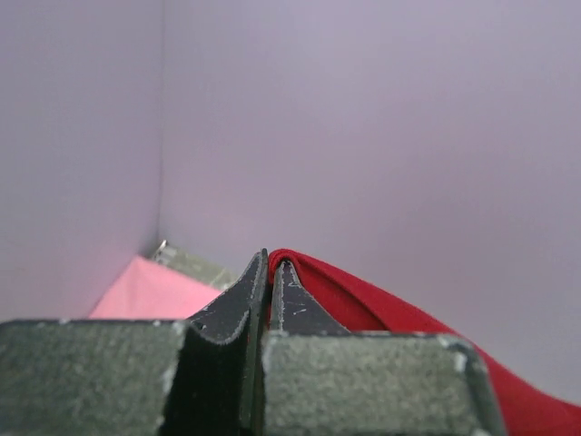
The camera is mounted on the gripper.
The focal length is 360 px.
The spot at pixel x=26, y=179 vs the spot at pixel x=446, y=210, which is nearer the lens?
The spot at pixel x=26, y=179.

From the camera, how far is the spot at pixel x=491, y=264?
Approximately 60.2 cm.

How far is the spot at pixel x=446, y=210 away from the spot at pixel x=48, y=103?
Approximately 55.0 cm.

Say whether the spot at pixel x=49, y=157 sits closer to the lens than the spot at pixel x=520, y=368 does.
Yes.

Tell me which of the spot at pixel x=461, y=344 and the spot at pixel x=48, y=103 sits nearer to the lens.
The spot at pixel x=461, y=344.

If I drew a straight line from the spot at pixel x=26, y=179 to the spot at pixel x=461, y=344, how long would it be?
Approximately 46.0 cm.

